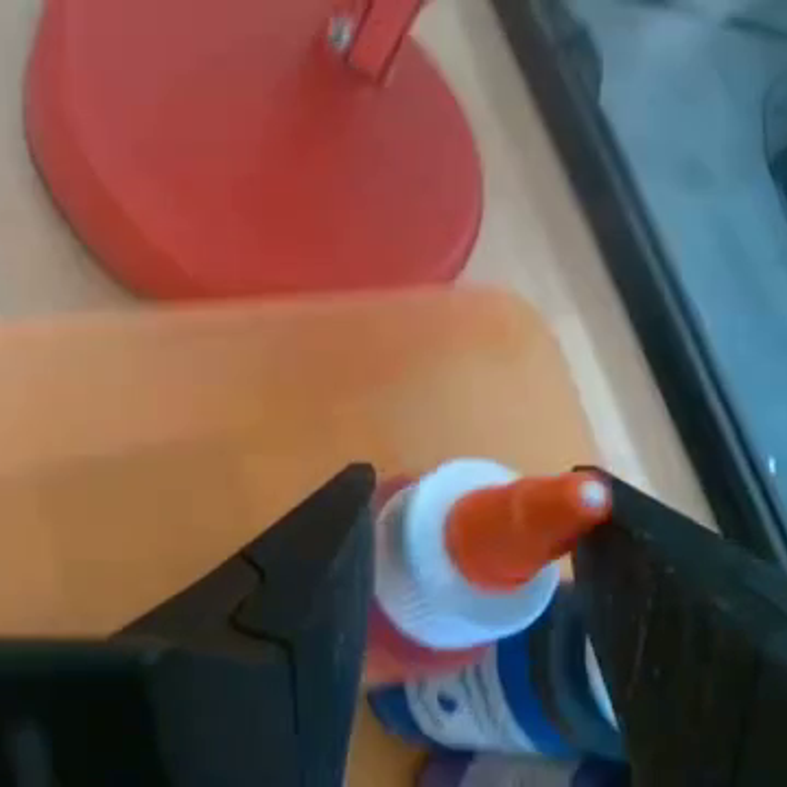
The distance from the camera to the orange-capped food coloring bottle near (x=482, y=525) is 9.8 cm.
